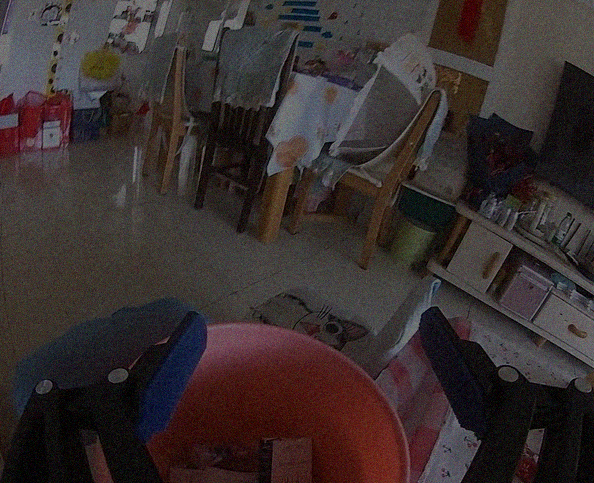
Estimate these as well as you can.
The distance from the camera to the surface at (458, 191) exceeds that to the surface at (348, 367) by 3.6 feet.
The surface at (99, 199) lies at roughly 4.5 feet from the camera.
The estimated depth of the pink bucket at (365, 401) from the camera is 0.7 feet.
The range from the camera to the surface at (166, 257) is 3.7 feet.
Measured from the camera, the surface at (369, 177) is 4.1 feet away.
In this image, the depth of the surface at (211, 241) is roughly 4.3 feet.
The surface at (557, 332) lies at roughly 3.2 feet from the camera.
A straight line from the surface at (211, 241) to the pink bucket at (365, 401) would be 3.9 feet long.
